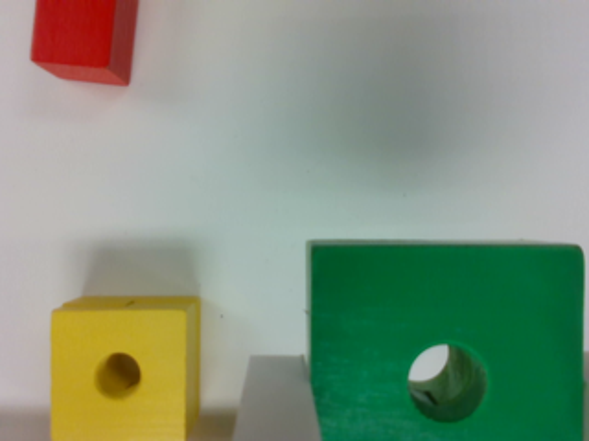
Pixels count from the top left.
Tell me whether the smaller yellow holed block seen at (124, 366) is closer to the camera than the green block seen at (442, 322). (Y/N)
N

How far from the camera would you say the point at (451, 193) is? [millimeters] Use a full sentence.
From the viewpoint of this photo, the point at (451, 193) is 227 mm away.

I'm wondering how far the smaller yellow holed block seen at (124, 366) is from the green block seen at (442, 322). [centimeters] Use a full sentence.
The Euclidean distance from the green block seen at (442, 322) to the smaller yellow holed block seen at (124, 366) measures 14.5 cm.

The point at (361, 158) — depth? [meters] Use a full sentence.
The point at (361, 158) is at a depth of 0.227 m.

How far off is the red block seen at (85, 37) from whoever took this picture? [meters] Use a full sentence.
The estimated depth of the red block seen at (85, 37) from the camera is 0.199 m.

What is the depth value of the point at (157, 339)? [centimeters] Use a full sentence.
In camera coordinates, the point at (157, 339) has a depth of 19.9 cm.

